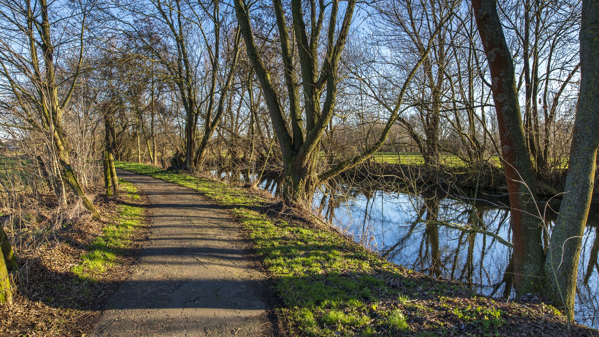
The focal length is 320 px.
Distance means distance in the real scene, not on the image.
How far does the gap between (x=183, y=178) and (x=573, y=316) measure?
1498 centimetres

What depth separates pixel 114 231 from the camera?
707cm

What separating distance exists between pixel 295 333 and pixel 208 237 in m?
3.78

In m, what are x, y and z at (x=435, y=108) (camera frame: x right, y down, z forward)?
(3.89, -1.72, 9.23)

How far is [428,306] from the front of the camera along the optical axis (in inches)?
180

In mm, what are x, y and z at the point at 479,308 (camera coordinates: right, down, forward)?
(2510, 1948, 4480)

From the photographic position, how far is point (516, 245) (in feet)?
18.4

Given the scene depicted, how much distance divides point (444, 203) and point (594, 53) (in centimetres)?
1097

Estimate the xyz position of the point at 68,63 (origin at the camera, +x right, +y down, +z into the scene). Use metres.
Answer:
(-6.36, -2.90, 8.85)

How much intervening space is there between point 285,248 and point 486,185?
1420 cm

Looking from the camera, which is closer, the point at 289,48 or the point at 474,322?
the point at 474,322

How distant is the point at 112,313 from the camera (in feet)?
13.9

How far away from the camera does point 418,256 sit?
898 cm

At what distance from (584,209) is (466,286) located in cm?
230

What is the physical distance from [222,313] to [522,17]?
1226 cm

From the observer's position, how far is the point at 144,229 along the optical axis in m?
7.55

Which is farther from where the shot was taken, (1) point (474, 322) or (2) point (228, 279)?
(2) point (228, 279)

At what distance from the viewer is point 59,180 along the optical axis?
738 centimetres

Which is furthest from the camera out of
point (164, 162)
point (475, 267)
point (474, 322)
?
point (164, 162)

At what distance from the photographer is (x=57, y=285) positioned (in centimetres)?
466

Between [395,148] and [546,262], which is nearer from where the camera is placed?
[546,262]

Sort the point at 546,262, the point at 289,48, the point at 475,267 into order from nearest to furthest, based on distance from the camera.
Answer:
1. the point at 546,262
2. the point at 475,267
3. the point at 289,48

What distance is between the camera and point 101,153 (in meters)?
10.8
